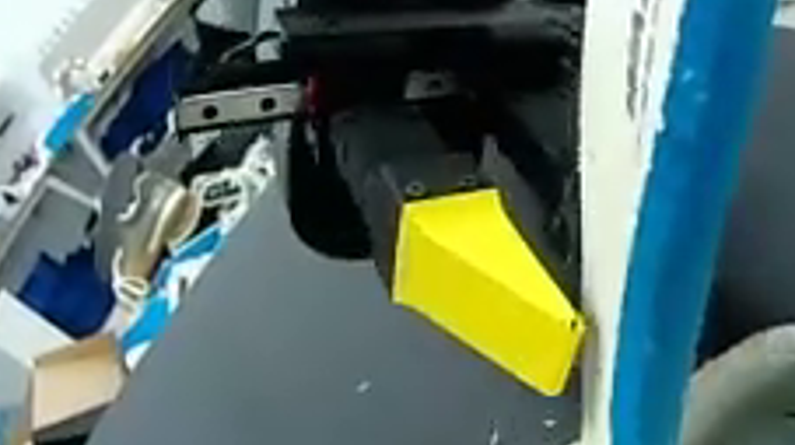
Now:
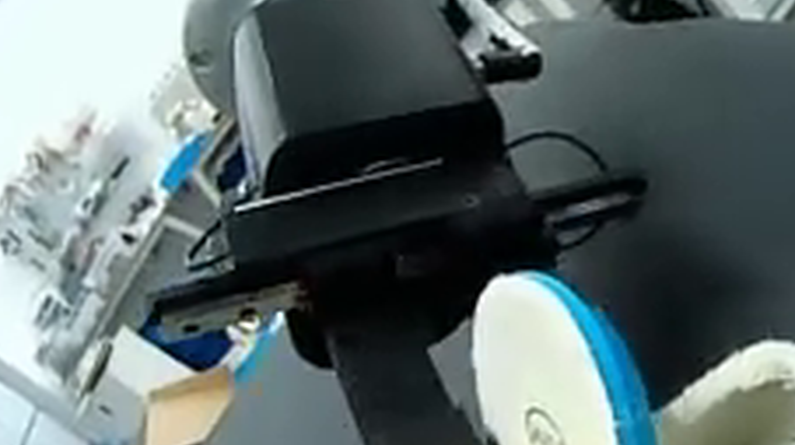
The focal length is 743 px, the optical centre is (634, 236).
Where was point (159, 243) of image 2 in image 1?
[40, 203]
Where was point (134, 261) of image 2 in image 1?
[15, 223]
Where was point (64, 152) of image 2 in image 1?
out of view
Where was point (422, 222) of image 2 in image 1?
moved
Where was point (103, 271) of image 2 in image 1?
out of view
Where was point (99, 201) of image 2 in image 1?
out of view
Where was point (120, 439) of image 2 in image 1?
out of view
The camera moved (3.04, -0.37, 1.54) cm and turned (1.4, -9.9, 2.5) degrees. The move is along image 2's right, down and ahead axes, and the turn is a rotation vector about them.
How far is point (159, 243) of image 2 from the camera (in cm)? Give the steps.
Same point in image 1: (40, 203)
Lens distortion: too large to triangulate
Depth by eye ≈ 362.9 cm
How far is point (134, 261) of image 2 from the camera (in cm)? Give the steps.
Same point in image 1: (15, 223)
Lens distortion: too large to triangulate
Depth by eye ≈ 353.1 cm
